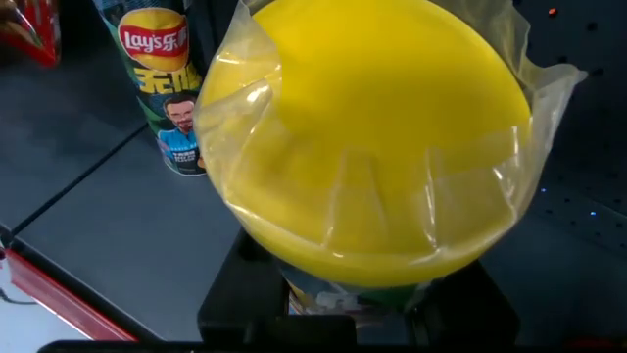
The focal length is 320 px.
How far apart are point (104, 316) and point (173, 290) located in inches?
2.02

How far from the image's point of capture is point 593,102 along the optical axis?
0.24 meters

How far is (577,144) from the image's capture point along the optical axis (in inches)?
10.79

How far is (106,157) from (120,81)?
0.11m

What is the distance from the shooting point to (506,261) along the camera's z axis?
0.32 m

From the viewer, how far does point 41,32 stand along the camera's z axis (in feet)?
1.25

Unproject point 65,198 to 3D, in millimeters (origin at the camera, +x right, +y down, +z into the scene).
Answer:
(-230, 18, 300)

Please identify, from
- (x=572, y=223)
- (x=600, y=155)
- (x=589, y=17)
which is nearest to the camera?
(x=589, y=17)

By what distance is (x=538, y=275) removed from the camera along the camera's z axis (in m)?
0.31

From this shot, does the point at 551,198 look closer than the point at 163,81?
No

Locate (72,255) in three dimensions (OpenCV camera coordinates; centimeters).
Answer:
(-20.1, 6.4, 27.2)

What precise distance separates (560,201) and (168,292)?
37.7cm

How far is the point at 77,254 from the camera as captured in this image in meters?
0.27

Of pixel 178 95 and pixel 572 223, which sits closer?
pixel 178 95

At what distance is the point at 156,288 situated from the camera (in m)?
0.27

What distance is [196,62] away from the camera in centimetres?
22.7

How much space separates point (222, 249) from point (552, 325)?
301mm

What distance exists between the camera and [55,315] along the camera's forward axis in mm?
253

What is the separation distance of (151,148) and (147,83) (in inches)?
5.45

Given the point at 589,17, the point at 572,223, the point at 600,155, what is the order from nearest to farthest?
the point at 589,17, the point at 600,155, the point at 572,223

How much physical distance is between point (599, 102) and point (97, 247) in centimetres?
41.9

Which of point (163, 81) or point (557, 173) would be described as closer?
point (163, 81)

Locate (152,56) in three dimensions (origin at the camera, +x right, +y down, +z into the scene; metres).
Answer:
(-0.099, -0.076, 0.199)
